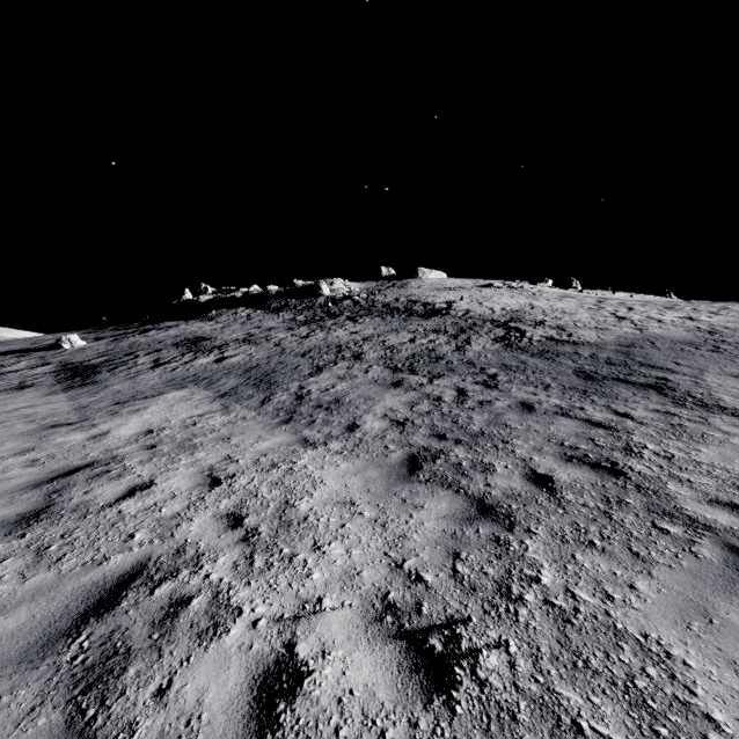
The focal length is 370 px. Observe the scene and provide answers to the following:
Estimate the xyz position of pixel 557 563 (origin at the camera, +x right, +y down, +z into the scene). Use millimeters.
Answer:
(1796, 1852, 3540)

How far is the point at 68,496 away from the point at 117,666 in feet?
12.2

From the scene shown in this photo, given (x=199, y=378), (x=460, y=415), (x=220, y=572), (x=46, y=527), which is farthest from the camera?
(x=199, y=378)

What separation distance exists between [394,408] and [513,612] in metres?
6.51

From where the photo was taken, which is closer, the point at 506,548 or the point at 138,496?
the point at 506,548

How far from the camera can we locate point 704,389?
376 inches

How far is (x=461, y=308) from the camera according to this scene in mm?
30392

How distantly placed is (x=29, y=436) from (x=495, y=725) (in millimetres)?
10857

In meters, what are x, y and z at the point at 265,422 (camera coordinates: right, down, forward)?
(-2.60, 1.32, 9.29)

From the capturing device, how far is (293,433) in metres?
8.15

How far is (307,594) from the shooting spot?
10.8 feet

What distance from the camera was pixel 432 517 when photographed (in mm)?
4489

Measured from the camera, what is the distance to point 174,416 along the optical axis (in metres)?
9.94

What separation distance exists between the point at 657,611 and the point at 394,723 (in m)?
2.25

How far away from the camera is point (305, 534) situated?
4.21 m

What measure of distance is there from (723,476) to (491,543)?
12.2ft

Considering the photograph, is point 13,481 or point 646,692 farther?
point 13,481

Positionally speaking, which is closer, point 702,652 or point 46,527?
point 702,652

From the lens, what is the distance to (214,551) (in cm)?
390

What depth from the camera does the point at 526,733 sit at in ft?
7.05

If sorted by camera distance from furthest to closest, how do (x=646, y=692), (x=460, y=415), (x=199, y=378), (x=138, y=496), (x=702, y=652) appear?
(x=199, y=378)
(x=460, y=415)
(x=138, y=496)
(x=702, y=652)
(x=646, y=692)

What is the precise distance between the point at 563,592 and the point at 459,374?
984cm

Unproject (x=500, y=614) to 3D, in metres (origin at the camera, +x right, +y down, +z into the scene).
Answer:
(1.06, 1.98, 3.00)
